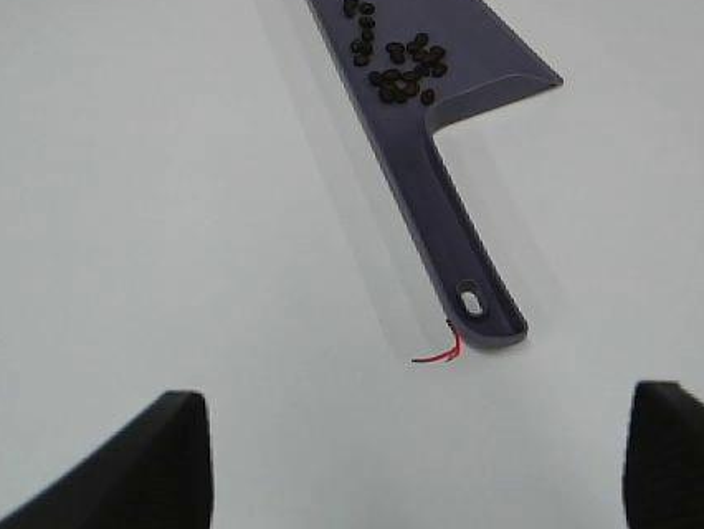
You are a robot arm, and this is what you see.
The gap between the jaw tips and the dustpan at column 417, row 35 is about 38.2 cm.
